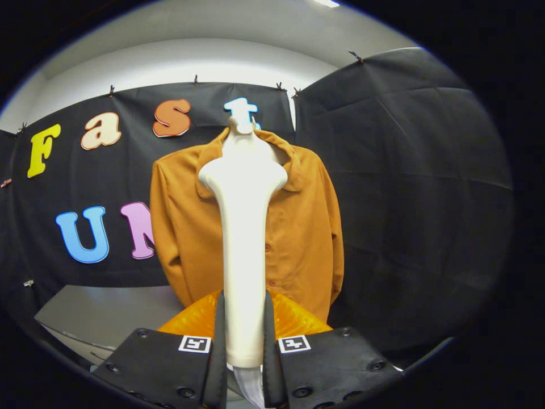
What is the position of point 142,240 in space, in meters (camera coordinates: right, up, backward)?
(-0.616, -0.195, -0.714)

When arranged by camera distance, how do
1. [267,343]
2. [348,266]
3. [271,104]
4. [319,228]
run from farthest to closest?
[271,104] > [348,266] > [319,228] > [267,343]

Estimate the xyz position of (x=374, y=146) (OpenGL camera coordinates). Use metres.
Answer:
(0.453, 0.291, -0.691)

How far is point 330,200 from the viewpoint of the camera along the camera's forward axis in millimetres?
468

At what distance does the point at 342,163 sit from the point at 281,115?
577 mm

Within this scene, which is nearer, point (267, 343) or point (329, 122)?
point (267, 343)

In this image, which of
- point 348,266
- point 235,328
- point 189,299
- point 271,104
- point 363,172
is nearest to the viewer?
point 235,328

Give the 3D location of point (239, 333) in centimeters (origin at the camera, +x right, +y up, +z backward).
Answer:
(-1.8, -9.8, -9.4)

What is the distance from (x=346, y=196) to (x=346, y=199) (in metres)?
0.016

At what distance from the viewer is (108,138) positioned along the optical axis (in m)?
0.591

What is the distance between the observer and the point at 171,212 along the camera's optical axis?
1.038ft

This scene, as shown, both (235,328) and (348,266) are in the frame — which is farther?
(348,266)

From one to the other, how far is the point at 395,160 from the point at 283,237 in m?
0.589

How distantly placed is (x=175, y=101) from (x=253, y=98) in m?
0.488

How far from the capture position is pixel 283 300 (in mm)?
113

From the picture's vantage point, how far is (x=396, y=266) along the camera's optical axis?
1.967 feet

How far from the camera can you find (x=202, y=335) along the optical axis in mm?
66

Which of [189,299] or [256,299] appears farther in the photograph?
[189,299]

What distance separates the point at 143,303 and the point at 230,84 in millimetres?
1316

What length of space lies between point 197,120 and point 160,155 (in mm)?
295

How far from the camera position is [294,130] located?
1.189 m

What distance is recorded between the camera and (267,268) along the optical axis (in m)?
0.380

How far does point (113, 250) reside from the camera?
0.624 meters
